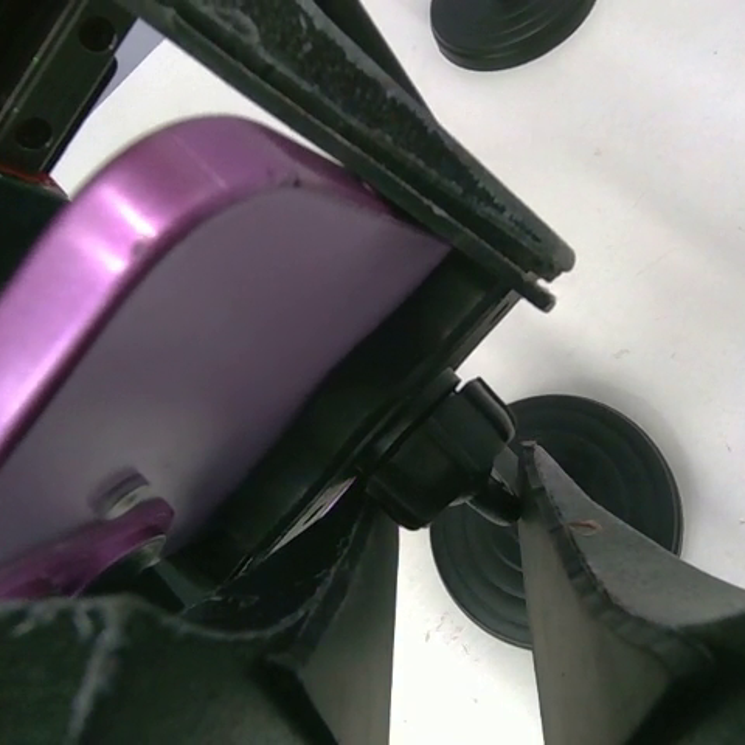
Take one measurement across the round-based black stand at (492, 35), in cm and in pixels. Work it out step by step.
Actual size ≈ 8.9 cm
Edge pixels: (435, 35), (570, 35)
Size in pixels = 570 - 435 = 135 px
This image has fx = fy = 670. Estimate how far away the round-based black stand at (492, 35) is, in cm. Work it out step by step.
Depth = focal length × actual size / size in pixels = 670 × 8.9 / 135 = 44.2 cm
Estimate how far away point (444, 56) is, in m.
0.44
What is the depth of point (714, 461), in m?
0.29
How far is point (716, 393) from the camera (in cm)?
29.7
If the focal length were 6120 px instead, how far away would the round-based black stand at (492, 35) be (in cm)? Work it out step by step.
Depth = focal length × actual size / size in pixels = 6120 × 8.9 / 135 = 403.5 cm
